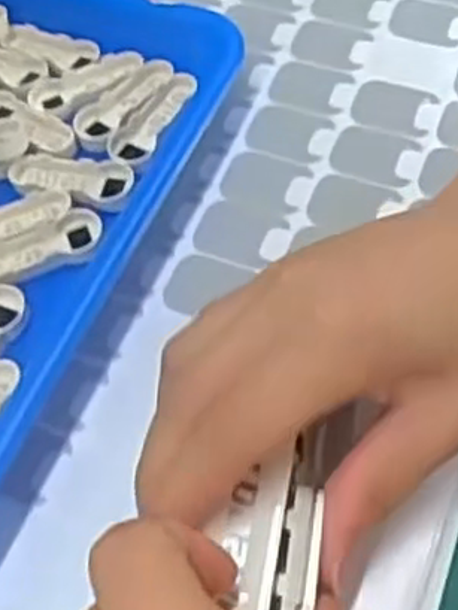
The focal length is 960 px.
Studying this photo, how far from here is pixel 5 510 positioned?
12.62 inches

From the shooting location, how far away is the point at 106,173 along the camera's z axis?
0.378 meters

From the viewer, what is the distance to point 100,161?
37.7 cm

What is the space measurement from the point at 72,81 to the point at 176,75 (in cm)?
4.5

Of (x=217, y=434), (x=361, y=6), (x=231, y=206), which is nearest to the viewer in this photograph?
(x=217, y=434)

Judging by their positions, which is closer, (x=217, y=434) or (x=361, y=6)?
(x=217, y=434)

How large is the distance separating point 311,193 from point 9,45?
0.154 metres

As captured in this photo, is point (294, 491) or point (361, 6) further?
point (361, 6)

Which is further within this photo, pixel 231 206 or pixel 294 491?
pixel 231 206

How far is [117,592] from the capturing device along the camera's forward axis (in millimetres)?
220

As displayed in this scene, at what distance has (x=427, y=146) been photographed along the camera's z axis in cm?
37.4

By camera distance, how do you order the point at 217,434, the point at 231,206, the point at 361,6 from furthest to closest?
the point at 361,6
the point at 231,206
the point at 217,434

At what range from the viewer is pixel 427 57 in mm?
395

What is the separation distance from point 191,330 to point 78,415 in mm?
64

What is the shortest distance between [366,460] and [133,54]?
8.20 inches

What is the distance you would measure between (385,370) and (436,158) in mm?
131

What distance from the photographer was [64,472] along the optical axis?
1.081ft

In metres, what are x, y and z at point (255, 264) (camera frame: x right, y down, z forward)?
(0.010, -0.015, 0.361)

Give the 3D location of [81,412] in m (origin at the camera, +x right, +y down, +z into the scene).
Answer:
(-0.050, 0.035, 0.339)

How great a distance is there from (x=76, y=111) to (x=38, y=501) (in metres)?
0.155

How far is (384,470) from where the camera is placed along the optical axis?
0.926 feet

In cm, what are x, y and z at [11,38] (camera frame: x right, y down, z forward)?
(-9.6, -11.8, 41.7)

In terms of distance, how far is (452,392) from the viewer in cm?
27.9
